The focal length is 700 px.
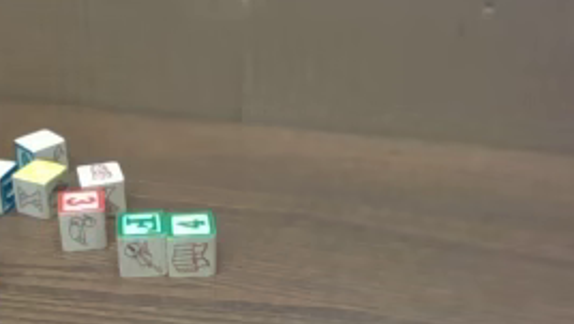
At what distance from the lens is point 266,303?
411 mm

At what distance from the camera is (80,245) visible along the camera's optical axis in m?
0.444

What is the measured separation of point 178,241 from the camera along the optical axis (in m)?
0.417

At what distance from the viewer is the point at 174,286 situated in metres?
0.418

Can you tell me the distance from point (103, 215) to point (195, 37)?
0.244 m

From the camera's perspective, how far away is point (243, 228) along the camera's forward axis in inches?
19.11

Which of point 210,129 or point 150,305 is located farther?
point 210,129

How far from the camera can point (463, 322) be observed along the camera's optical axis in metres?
0.407

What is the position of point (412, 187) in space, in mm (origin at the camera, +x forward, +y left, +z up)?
(551, -92, -21)

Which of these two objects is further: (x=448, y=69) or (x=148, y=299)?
(x=448, y=69)

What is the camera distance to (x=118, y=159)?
57.2 cm

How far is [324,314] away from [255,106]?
286 mm

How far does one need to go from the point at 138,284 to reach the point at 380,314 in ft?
0.475

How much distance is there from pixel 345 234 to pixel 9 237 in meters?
0.232

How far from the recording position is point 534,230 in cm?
50.4

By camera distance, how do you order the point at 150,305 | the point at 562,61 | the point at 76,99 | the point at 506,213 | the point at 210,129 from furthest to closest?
the point at 76,99 > the point at 210,129 > the point at 562,61 > the point at 506,213 > the point at 150,305

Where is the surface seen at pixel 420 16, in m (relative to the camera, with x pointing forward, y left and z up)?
(0.593, -0.103, 0.116)

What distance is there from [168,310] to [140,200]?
0.135 metres

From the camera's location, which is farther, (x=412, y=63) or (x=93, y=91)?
(x=93, y=91)

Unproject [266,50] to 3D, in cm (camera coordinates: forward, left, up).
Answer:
(62.6, 2.1, 9.7)

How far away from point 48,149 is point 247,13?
0.693 feet

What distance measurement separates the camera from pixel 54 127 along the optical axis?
0.630m

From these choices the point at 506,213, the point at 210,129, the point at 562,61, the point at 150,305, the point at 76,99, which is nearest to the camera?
the point at 150,305
